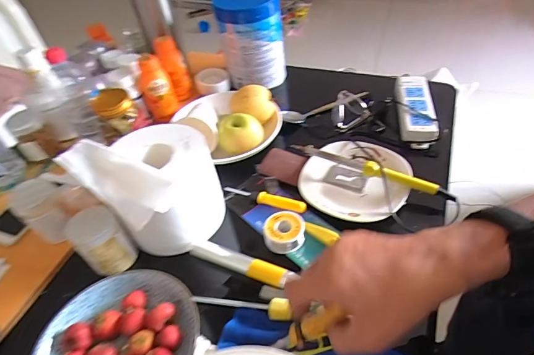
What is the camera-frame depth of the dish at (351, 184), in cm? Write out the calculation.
Opposite edges: (299, 174), (413, 174)
True span across the line of sight ≈ 18.3 cm
Apparent span = 413 - 299 = 114 px
Focal length ≈ 360 px
Depth = focal length · true span / apparent span = 360 · 18.3 / 114 = 57.8 cm
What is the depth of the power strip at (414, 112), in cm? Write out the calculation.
Opposite edges: (412, 75), (422, 149)
True span across the line of sight ≈ 14.2 cm
Apparent span = √((422 - 412)² + (149 - 75)²) = 75 px
Depth = focal length · true span / apparent span = 360 · 14.2 / 75 = 68.2 cm
